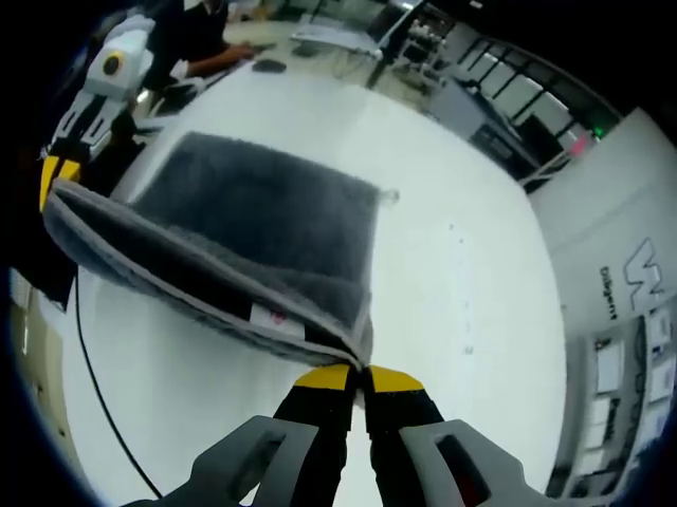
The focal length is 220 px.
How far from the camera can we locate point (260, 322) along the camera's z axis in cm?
10.3

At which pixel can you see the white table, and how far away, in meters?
[465,286], 0.336 meters

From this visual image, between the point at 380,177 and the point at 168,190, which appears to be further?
the point at 380,177

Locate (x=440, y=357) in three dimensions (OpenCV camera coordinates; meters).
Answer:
(0.119, 0.126, 0.267)

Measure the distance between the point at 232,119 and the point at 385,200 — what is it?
0.312 metres

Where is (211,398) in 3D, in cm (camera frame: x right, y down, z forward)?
(-13.6, 13.0, 15.6)

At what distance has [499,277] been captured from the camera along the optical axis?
0.391m

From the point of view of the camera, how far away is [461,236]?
1.261ft

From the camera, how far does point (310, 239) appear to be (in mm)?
249

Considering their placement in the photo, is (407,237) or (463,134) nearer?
(407,237)

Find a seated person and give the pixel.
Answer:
(202, 38)

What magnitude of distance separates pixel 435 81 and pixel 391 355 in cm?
346.7

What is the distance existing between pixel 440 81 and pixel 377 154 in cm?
300.1

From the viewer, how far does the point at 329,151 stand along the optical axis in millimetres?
341

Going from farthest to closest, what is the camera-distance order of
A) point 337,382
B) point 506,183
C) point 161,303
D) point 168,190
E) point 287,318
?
1. point 506,183
2. point 168,190
3. point 161,303
4. point 287,318
5. point 337,382

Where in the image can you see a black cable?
(95, 385)

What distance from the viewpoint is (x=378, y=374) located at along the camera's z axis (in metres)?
0.091

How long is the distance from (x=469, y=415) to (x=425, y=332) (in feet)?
0.532

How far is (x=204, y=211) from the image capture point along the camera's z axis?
21.3 cm

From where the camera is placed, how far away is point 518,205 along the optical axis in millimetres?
625

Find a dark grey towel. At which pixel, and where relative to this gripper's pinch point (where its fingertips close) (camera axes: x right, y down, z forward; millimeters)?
[266,227], offset (-107, -96, 107)
